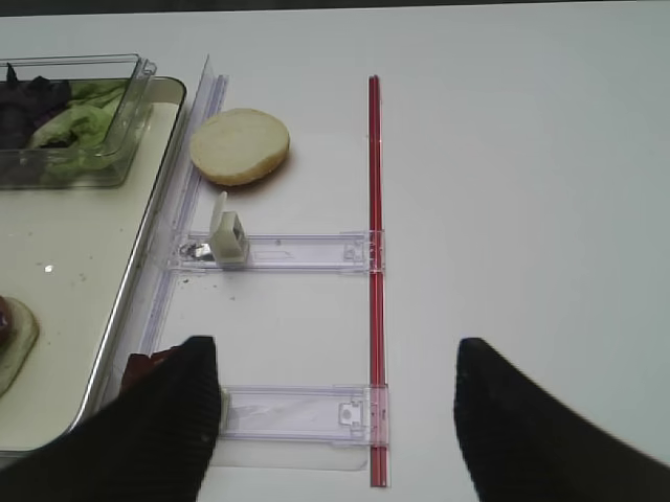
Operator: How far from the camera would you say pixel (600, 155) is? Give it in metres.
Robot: Roughly 0.460 m.
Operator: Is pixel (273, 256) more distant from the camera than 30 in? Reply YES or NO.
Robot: NO.
